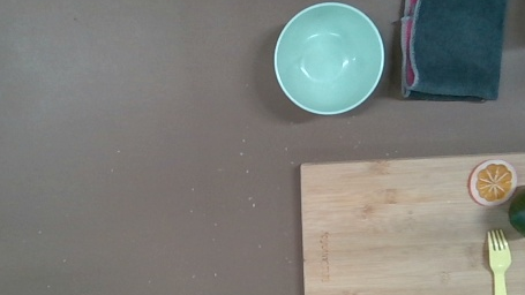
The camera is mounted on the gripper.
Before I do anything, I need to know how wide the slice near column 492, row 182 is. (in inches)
Around 2.3 in across.
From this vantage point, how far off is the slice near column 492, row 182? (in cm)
It's roughly 54.2 cm from the lens.
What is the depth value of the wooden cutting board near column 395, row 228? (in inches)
Around 22.1 in.
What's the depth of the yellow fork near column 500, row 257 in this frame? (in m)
0.553 m, roughly.
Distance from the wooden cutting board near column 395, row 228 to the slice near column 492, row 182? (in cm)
I'd say 12.8 cm.
